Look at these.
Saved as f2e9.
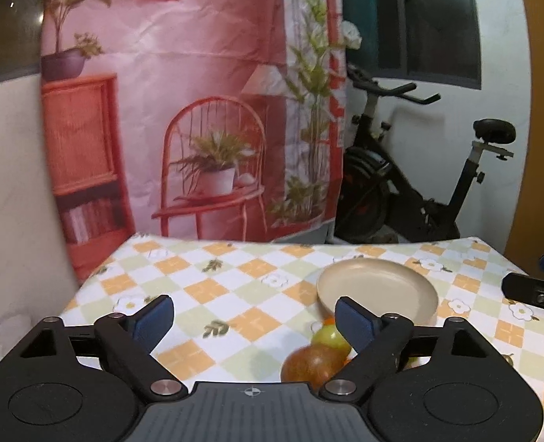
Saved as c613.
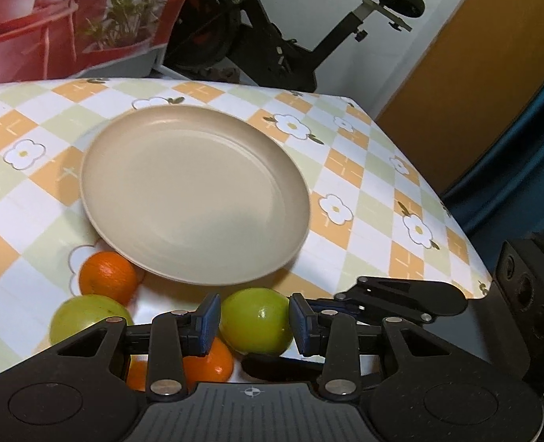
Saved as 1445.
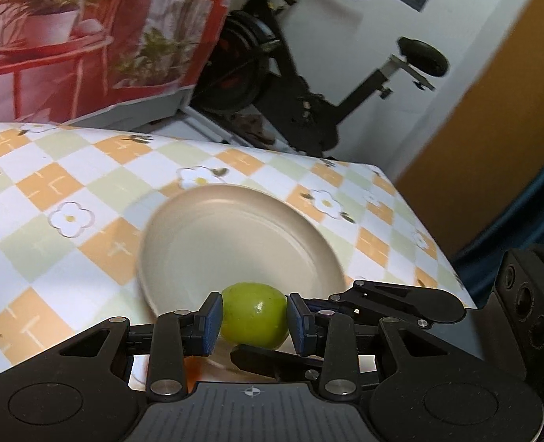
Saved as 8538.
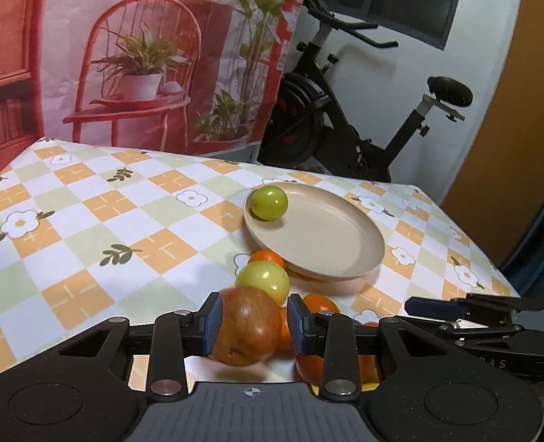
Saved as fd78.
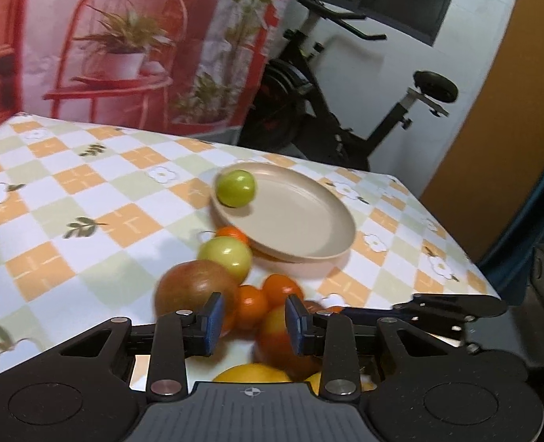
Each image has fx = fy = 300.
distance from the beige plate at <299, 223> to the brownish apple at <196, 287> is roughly 22.4 centimetres
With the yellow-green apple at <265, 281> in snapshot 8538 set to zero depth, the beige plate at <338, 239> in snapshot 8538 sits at 16.0 centimetres.
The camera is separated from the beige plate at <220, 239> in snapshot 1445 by 28.0 centimetres.
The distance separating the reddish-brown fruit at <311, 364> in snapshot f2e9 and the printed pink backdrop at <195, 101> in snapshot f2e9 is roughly 82.3 centimetres.
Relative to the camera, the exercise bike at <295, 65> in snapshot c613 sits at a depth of 104.3 centimetres.
